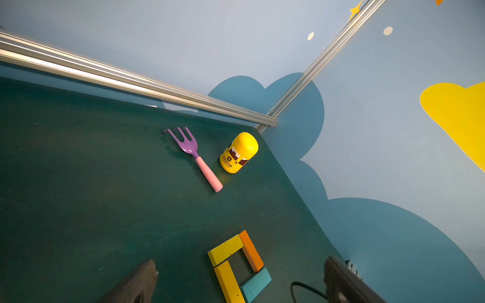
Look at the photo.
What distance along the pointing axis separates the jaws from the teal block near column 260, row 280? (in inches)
6.2 in
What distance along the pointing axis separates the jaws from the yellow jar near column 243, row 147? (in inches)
14.1 in
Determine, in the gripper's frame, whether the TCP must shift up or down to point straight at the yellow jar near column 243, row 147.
Down
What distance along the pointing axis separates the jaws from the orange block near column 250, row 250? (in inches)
7.9 in
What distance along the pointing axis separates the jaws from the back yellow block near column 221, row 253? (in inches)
6.5 in
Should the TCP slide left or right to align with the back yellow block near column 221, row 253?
Left
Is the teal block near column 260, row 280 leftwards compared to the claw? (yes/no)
No
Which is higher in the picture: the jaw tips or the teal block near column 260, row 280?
The jaw tips
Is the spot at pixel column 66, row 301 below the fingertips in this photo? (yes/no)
Yes
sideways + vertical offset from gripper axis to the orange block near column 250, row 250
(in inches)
0.9 in right, 10.2 in down
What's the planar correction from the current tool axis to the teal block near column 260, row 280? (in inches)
1.7 in right, 11.5 in down
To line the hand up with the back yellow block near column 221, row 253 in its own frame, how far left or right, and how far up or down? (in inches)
1.5 in left, 8.7 in down
